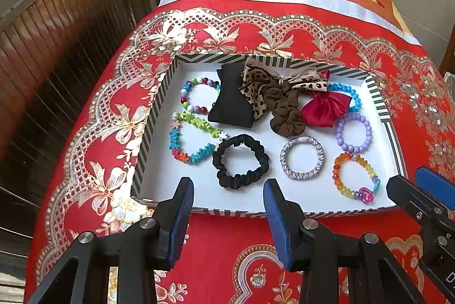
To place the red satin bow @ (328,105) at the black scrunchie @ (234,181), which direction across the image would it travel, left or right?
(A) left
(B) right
A
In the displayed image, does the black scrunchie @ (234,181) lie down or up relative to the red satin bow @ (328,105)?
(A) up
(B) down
B
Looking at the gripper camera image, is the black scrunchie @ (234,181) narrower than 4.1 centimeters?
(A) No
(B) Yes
A
